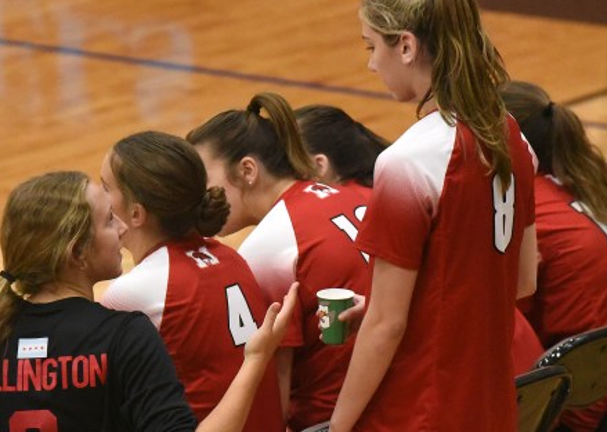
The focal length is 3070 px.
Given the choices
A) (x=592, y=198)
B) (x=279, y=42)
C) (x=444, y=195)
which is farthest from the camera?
(x=279, y=42)

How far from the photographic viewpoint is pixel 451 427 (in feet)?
18.4

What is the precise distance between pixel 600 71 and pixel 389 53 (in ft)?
47.3

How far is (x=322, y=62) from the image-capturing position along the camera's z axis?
20281 millimetres

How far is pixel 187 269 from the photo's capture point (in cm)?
638

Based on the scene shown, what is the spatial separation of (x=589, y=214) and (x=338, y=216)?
36.5 inches

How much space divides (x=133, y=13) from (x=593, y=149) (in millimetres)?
15093

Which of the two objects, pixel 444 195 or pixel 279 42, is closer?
pixel 444 195

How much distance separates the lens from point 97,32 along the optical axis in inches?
863

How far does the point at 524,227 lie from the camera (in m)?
5.90

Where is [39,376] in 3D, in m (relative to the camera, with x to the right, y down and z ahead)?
(-0.48, 0.29, 5.61)

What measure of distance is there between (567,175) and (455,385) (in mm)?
2473

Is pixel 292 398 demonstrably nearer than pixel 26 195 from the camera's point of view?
No

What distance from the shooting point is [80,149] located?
16.8 meters

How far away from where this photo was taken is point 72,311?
5.71 meters

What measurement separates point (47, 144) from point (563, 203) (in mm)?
9382

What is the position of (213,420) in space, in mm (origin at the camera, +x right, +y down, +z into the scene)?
(-159, 362, 5428)

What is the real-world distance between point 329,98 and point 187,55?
2351 mm

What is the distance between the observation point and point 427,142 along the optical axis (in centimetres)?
545

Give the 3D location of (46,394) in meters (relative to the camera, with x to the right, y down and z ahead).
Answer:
(-0.47, 0.33, 5.61)

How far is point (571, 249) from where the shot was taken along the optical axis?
309 inches

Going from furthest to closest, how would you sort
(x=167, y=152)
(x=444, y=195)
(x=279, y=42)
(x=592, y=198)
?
(x=279, y=42)
(x=592, y=198)
(x=167, y=152)
(x=444, y=195)

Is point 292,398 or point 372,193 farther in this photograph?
point 292,398
